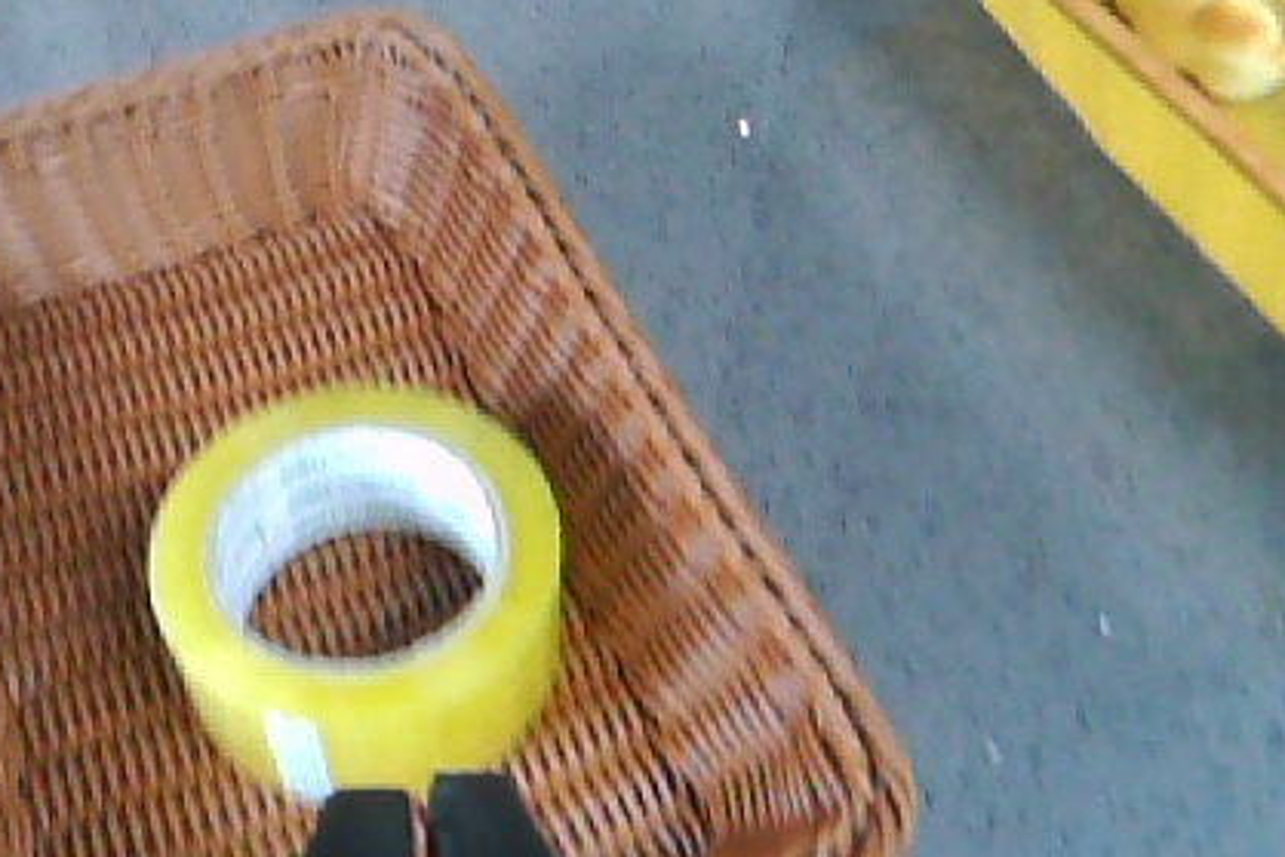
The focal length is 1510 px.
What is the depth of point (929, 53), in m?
0.561
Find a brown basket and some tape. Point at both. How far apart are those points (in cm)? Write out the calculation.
Brown basket: at (4, 314), depth ≈ 50.0 cm
Tape: at (333, 462), depth ≈ 41.8 cm
Offset across the image ≈ 12.5 cm
Depth offset = 50.0 − 41.8 = 8.2 cm
Distance = √(offset across the image² + depth offset²) = √(12.5² + 8.2²) = 14.9 cm
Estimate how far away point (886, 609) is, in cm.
43.5
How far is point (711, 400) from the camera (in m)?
0.479
